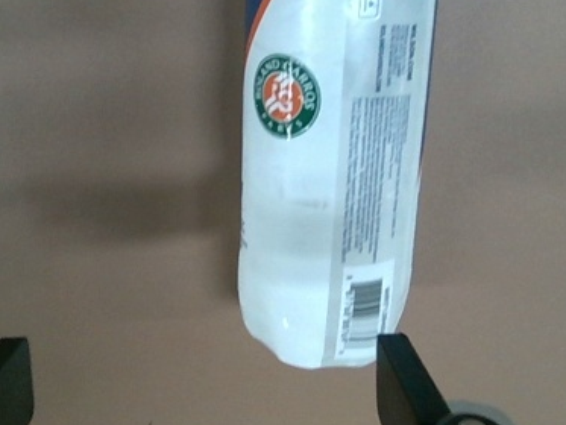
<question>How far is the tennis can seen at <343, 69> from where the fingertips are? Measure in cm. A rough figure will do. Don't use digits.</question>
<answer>ten centimetres</answer>
